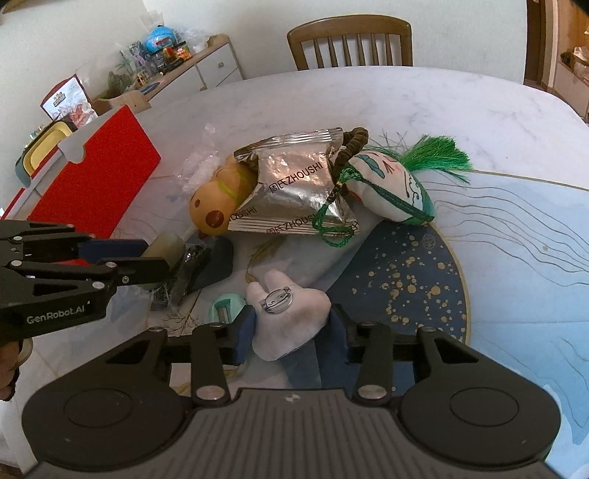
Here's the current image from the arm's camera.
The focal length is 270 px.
The z-distance from the camera to the point at x=451, y=79 is 32 centimeters.
From where the picture was taken, the point at x=382, y=259 is about 19 centimeters away.
In this photo, of the point at x=292, y=81 and the point at x=342, y=44, the more distant one is the point at x=342, y=44.
The point at x=273, y=397 lies at roughly 6 centimeters from the camera.
Measured in 3D, the distance from the point at x=273, y=397 to the point at x=382, y=259 is 15 centimeters.
Given the point at x=182, y=225 and the point at x=274, y=69, the farther one from the lens is the point at x=274, y=69.
